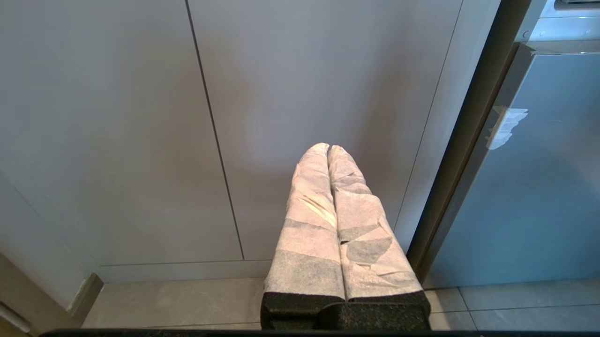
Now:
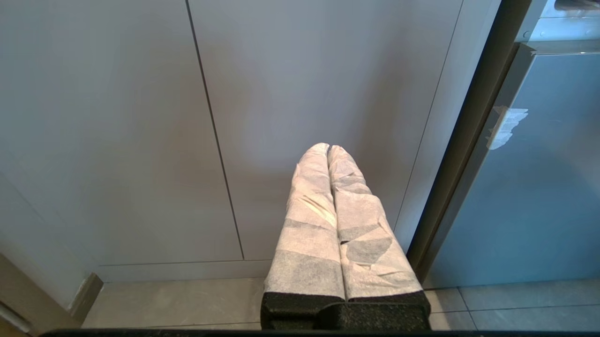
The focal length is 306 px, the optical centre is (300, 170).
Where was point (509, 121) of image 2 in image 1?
[509, 121]
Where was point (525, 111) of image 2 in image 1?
[524, 111]
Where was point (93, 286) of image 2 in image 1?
[93, 286]
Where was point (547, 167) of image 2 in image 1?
[547, 167]
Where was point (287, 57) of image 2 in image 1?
[287, 58]
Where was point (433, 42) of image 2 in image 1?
[433, 42]
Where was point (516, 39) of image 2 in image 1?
[516, 39]
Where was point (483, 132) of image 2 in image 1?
[482, 132]
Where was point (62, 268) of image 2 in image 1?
[62, 269]
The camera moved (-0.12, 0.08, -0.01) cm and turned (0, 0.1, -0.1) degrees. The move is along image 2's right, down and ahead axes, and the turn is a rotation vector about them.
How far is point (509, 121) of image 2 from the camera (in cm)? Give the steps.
Match in image 1: (509, 121)
Lens distortion: small
Without the rotation = (509, 121) rotated by (0, -0.1, 0.1) degrees = (508, 121)
Shift in x = 508 - 509 = -1 px, too small to triangulate
Estimated depth ≈ 57.5 cm
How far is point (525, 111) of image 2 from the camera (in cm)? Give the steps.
Match in image 1: (524, 111)
Lens distortion: small
Without the rotation = (524, 111) rotated by (0, -0.1, 0.1) degrees = (523, 111)
Shift in x = 523 - 525 = -2 px, too small to triangulate
Estimated depth ≈ 56.3 cm
